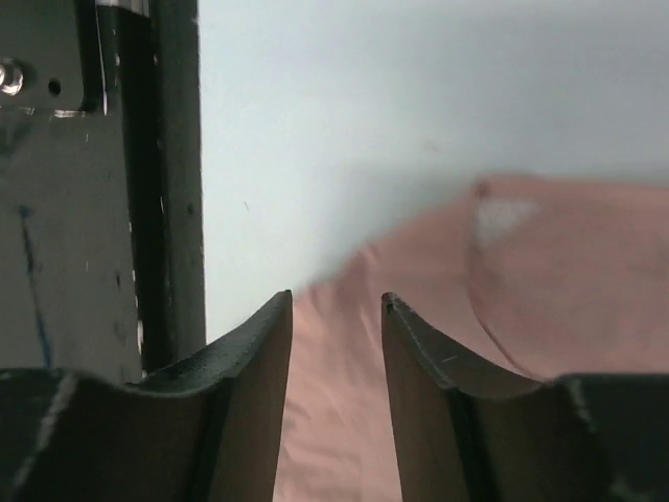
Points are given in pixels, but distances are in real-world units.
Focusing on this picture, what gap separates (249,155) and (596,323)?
15.5cm

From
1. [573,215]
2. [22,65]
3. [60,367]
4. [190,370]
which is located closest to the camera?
[190,370]

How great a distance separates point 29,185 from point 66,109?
4.7 cm

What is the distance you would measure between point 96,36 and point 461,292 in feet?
0.592

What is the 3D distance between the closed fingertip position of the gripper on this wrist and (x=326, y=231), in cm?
3.6

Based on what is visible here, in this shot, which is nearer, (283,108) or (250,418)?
(250,418)

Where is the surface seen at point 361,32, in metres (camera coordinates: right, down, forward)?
(0.008, -0.081, 0.149)

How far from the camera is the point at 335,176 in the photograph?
0.543 feet

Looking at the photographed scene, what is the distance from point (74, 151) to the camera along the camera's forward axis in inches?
7.17

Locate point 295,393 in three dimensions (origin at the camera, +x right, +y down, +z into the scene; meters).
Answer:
(-0.021, 0.068, 0.199)

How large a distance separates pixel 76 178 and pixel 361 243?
134mm

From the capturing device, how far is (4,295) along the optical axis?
21.4 cm

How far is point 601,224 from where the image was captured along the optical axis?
0.149m

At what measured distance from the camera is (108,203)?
0.186 metres

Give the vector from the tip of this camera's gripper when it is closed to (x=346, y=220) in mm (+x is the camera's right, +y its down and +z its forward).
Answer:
(4, -31, 20)

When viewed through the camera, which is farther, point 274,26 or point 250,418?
point 274,26

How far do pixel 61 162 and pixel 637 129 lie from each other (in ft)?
0.769

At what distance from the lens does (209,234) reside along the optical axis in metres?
0.185

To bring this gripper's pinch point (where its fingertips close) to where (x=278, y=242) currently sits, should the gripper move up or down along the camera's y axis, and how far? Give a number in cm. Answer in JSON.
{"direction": "up", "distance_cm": 2.2}

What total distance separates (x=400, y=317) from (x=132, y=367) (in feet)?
0.545

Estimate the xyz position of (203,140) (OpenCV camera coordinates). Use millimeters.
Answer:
(-58, -48, 173)

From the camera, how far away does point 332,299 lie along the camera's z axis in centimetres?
18.0

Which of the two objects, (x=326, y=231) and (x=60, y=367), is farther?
(x=60, y=367)

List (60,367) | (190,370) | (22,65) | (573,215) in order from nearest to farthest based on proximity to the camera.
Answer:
(190,370)
(573,215)
(22,65)
(60,367)

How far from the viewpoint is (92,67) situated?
16.7 centimetres

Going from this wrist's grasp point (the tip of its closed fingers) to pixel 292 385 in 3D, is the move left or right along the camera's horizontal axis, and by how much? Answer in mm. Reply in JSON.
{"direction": "left", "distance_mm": 22}

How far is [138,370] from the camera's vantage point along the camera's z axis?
0.212 m
